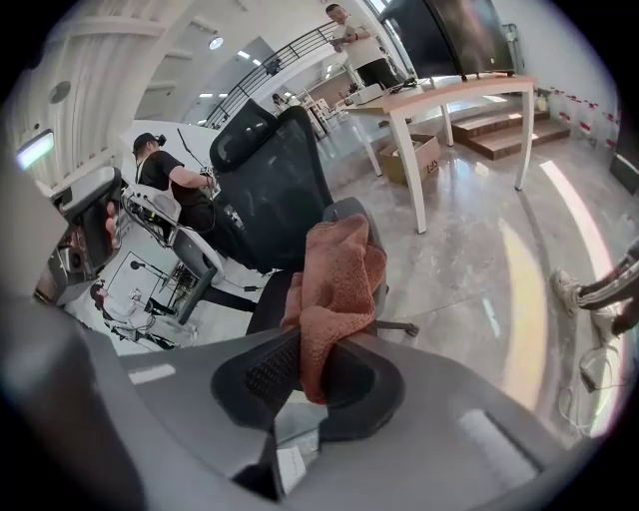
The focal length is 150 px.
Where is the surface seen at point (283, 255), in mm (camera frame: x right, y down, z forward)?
(-169, 9, 705)

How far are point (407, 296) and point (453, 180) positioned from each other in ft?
3.403

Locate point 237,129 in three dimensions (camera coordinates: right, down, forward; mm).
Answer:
(-332, -503, 471)

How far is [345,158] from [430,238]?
4.338 ft

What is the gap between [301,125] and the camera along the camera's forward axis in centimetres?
44.5

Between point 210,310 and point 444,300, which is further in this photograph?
point 210,310

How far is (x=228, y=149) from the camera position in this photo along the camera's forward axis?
524 mm

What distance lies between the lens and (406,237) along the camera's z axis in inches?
34.50

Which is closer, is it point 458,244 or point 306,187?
point 306,187

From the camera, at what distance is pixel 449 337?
46.7 cm

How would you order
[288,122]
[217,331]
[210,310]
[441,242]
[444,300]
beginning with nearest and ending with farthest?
[288,122] < [444,300] < [441,242] < [217,331] < [210,310]

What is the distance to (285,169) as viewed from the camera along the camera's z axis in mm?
531

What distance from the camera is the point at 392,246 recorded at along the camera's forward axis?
0.894 m

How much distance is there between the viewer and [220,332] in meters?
1.502

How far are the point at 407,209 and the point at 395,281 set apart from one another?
0.599 meters

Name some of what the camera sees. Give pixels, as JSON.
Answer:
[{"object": "cloth", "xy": [337, 277]}]

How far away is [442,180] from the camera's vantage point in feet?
3.119

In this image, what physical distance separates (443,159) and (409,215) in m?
0.828
